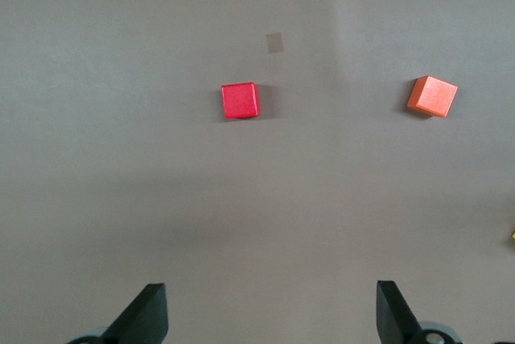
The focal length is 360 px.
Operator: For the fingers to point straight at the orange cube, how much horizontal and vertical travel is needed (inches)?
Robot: To line the gripper up with the orange cube, it should move 8.3 inches right and 4.6 inches up.
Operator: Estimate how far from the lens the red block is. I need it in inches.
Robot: Looking through the camera, the red block is about 20.7 inches away.
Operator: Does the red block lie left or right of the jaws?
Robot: To grasp the red block, the jaws have to slide left.
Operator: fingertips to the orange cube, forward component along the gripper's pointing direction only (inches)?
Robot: Along the tool axis, the orange cube sits beyond the tool tip by 14.7 inches.
